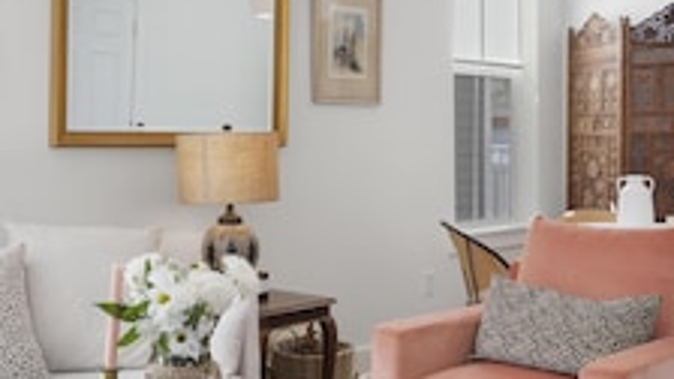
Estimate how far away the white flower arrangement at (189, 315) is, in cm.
201.6
